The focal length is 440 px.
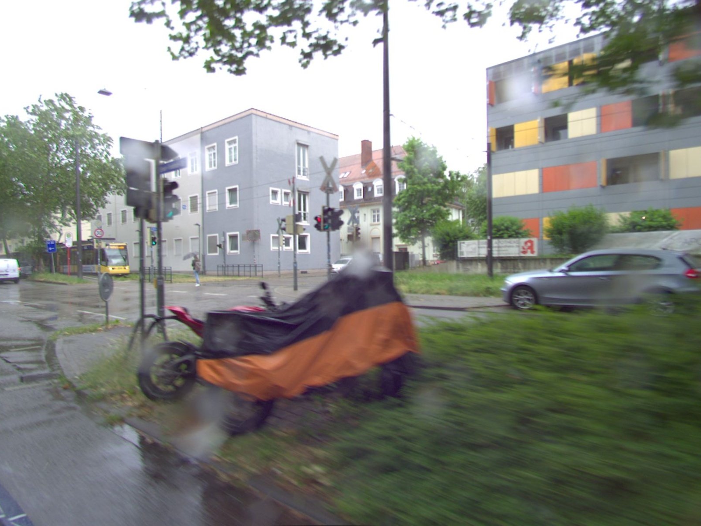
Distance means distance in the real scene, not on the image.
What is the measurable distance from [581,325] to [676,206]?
1616 centimetres

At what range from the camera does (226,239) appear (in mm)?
37147

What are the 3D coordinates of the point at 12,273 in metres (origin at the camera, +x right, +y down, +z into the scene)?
(-23.96, 0.70, 29.75)

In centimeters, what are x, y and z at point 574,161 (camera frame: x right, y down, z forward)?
(1218, -539, 2446)

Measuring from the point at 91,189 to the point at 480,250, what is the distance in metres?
32.5

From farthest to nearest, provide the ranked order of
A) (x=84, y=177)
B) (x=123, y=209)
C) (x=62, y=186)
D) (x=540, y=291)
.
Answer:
(x=123, y=209) > (x=62, y=186) > (x=84, y=177) > (x=540, y=291)

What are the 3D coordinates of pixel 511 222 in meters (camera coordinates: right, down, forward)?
(8.16, -2.00, 22.72)

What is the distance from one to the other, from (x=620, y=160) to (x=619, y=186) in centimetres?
218

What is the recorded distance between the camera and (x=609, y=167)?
2499 cm

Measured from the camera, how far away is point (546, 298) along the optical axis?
10560mm

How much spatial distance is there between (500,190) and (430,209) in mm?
4625

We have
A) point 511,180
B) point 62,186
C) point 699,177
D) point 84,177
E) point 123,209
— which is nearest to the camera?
point 699,177

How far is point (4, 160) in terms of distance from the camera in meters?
34.2

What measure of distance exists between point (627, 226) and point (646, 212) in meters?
3.98

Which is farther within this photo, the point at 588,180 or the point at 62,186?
the point at 62,186

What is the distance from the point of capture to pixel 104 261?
3514cm

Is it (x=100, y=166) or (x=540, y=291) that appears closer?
(x=540, y=291)

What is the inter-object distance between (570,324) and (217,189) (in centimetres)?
3298

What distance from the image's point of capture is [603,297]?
9.84 metres

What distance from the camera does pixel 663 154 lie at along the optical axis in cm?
2189

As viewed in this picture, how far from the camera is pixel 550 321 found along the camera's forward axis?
1047 cm

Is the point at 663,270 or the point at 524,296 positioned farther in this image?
the point at 524,296

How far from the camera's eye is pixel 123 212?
49638mm
